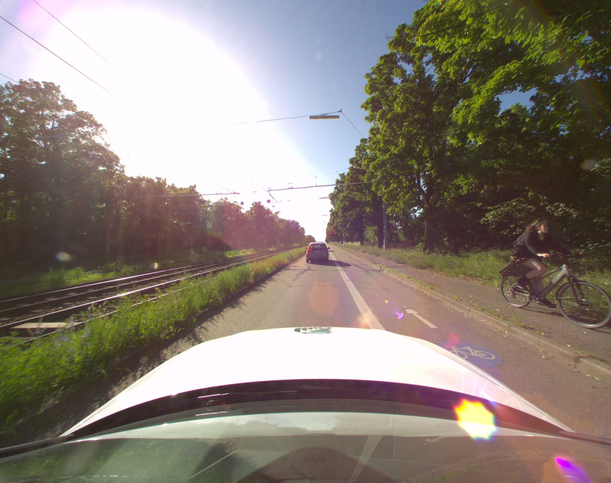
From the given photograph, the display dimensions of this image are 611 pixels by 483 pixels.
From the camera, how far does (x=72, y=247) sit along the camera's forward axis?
2297 centimetres

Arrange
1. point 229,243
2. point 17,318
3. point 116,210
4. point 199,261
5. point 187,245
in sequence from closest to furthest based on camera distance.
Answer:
1. point 17,318
2. point 199,261
3. point 116,210
4. point 187,245
5. point 229,243

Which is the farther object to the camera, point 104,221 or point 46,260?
point 104,221

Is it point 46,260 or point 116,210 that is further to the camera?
point 116,210

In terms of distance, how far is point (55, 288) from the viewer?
8.71m

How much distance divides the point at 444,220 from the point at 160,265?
21538mm

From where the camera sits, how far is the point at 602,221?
7.83m

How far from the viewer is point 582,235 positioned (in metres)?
8.42

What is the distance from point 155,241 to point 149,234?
1.27m

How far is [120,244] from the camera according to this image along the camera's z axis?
27849mm

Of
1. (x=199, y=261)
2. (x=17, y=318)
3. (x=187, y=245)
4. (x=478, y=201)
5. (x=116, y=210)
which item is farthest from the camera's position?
(x=187, y=245)

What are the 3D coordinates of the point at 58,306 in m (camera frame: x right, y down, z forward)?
(-7.32, 1.90, 6.65)

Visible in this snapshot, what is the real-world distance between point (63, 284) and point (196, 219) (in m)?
26.1

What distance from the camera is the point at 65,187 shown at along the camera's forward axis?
21106 mm

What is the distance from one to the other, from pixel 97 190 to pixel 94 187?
2.59 feet

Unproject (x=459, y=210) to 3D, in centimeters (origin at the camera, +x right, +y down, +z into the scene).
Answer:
(1055, -206, 1617)

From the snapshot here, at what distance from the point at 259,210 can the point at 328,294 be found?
62772 mm

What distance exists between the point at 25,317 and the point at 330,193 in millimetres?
37141

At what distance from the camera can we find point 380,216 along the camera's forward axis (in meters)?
25.0

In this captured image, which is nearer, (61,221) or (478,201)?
(478,201)

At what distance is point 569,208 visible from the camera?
415 inches

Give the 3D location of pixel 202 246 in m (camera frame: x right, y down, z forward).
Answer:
(-22.80, 1.25, 48.53)

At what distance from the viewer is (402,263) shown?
1285 centimetres
